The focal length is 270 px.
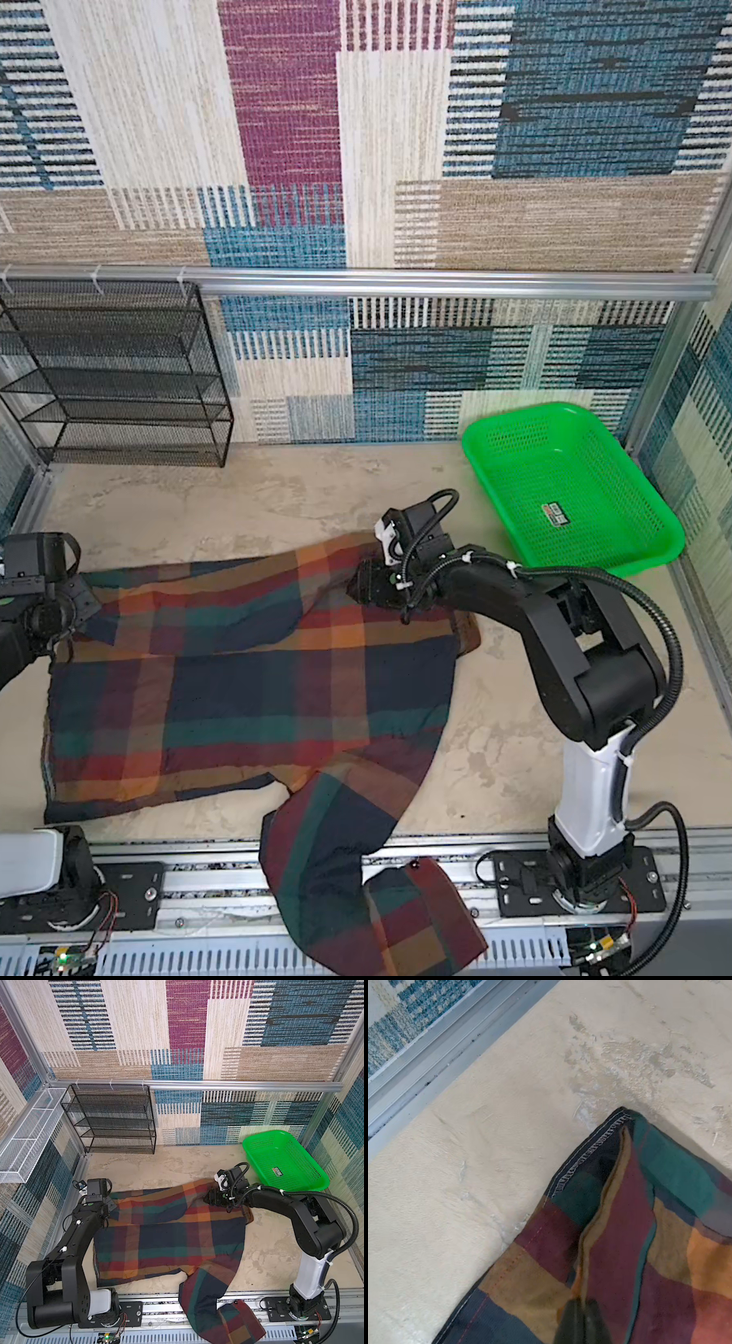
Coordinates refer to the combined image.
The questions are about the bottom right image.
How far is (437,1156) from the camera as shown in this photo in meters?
0.21

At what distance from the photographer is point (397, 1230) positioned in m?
0.20

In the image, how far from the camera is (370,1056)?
0.26 meters

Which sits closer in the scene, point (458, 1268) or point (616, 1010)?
point (458, 1268)

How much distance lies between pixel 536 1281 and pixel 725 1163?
171 millimetres

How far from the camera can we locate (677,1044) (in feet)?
0.74

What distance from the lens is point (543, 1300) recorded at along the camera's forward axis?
0.17 metres

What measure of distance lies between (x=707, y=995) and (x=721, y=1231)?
0.664 feet

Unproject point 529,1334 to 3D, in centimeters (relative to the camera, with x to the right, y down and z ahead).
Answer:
(-1.2, 10.5, 17.6)

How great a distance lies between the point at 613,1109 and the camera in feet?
0.70

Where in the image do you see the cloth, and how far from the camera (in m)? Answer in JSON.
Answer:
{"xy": [731, 1283], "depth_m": 0.176}

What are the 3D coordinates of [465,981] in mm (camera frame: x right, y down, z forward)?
(-82, -169, 280)

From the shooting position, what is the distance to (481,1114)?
213 mm

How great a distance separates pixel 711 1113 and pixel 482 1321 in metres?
0.23

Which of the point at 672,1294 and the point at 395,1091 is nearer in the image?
the point at 672,1294

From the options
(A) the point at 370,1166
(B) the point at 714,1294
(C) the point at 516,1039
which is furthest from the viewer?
(C) the point at 516,1039

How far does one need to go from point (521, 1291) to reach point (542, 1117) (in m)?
0.12

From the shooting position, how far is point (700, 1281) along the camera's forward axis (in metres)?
0.18
